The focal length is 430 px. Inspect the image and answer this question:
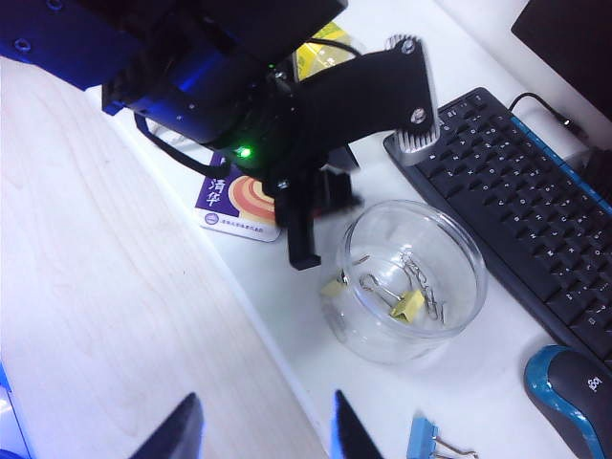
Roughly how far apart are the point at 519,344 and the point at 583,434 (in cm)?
7.3

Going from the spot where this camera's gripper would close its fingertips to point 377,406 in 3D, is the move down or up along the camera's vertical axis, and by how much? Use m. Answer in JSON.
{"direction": "down", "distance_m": 0.083}

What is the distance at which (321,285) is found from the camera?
33.2 cm

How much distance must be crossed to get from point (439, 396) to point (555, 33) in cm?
34.7

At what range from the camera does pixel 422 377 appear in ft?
1.02

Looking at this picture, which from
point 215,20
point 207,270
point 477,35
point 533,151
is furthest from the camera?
point 477,35

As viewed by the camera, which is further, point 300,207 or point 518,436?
point 518,436

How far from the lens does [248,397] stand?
1.089 ft

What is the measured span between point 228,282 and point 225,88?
0.16 meters

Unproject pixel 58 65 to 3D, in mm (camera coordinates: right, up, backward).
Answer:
(-97, 62, -167)

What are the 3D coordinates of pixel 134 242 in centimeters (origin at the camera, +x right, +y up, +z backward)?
(-15.2, -1.2, -37.4)

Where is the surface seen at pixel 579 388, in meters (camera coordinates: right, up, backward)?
(0.182, -0.109, -0.296)

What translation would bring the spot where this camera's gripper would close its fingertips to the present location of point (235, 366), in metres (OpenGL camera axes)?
(-0.051, -0.071, -0.246)

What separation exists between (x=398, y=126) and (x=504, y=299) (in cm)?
20.5

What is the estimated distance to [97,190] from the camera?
1.281ft

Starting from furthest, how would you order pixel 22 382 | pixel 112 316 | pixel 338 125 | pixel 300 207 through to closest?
pixel 112 316, pixel 22 382, pixel 300 207, pixel 338 125

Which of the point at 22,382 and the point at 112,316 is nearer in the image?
the point at 22,382

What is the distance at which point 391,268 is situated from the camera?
1.160 feet

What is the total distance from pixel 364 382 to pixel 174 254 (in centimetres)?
19.2

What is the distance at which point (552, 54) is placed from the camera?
1.378 feet

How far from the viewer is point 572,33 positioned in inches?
15.64

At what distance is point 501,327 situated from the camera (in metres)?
0.35

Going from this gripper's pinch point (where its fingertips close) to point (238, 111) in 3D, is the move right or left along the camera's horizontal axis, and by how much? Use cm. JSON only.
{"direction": "left", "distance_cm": 2.8}

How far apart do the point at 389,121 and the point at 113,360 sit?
0.851 ft

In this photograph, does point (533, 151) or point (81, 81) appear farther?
point (533, 151)

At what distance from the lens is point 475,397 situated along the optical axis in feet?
1.03

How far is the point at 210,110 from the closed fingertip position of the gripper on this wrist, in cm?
15.2
